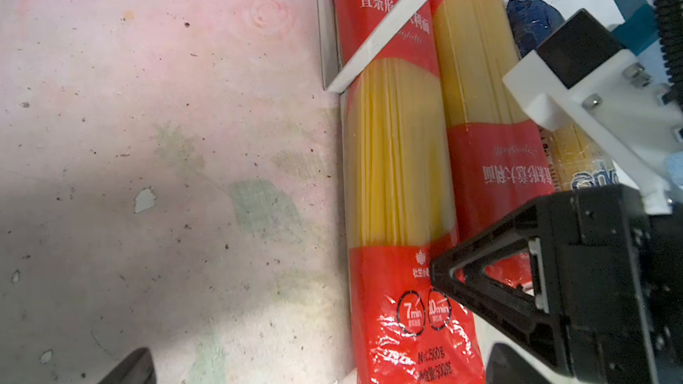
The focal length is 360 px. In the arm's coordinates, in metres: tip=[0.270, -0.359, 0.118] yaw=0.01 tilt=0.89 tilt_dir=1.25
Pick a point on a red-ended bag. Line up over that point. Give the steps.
Red-ended bag: at (415, 347)
Spot straight below the gripper: (243, 320)
Offset right in the picture ≈ 0.082 m
Offset up in the picture ≈ -0.013 m
Picture right, in the arm's axes = (cos(yaw), sin(yaw)) = (cos(0.01), sin(0.01)) = (1.000, 0.010)
Picture up, in the arm's axes = (-sin(yaw), cos(yaw)) = (-0.010, 1.000)
Move = offset right × picture right + offset up × picture up = 0.082 × (1.000, 0.010) + (-0.013) × (-0.010, 1.000) = (0.082, -0.012) m
New position = tip + move = (0.270, -0.359) + (0.082, -0.012) = (0.352, -0.371) m
Length of the move = √(0.082² + (-0.012)²) = 0.083 m
Lined up to begin with (within 0.02 m)? 0.083 ≥ 0.02, so no
